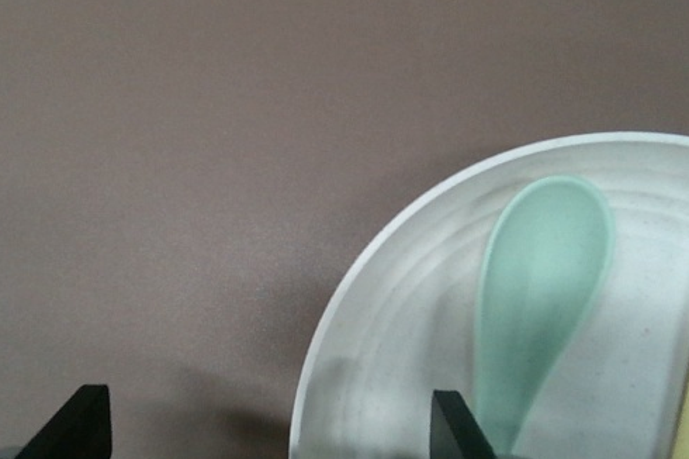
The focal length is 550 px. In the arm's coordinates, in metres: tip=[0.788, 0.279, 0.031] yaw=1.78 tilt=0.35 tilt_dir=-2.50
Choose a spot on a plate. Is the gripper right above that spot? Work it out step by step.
Plate: pixel (393, 341)
Going straight down, the gripper lands at: (289, 408)
Error right in the picture ~ 0.038 m
Error up in the picture ~ 0.023 m
Picture right, in the arm's axes = (cos(yaw), sin(yaw)) = (cos(1.78), sin(1.78)) = (-0.208, 0.978)
Picture up, in the arm's axes = (-sin(yaw), cos(yaw)) = (-0.978, -0.208)
Move = error right * picture right + error up * picture up = 0.038 * (-0.208, 0.978) + 0.023 * (-0.978, -0.208) = (-0.030, 0.032) m
Goal = tip + move = (0.788, 0.279) + (-0.030, 0.032) = (0.758, 0.311) m
Length of the move = sqrt((-0.030)**2 + 0.032**2) = 0.044 m
Lined up (within 0.02 m)? 0.044 >= 0.02, so no
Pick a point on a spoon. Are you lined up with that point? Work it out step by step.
Spoon: pixel (546, 263)
Going straight down, the gripper lands at: (289, 408)
Error right in the picture ~ 0.091 m
Error up in the picture ~ 0.047 m
Picture right, in the arm's axes = (cos(yaw), sin(yaw)) = (cos(1.78), sin(1.78)) = (-0.208, 0.978)
Picture up, in the arm's axes = (-sin(yaw), cos(yaw)) = (-0.978, -0.208)
Move = error right * picture right + error up * picture up = 0.091 * (-0.208, 0.978) + 0.047 * (-0.978, -0.208) = (-0.065, 0.079) m
Goal = tip + move = (0.788, 0.279) + (-0.065, 0.079) = (0.723, 0.358) m
Length of the move = sqrt((-0.065)**2 + 0.079**2) = 0.102 m
Lined up (within 0.02 m)? 0.102 >= 0.02, so no
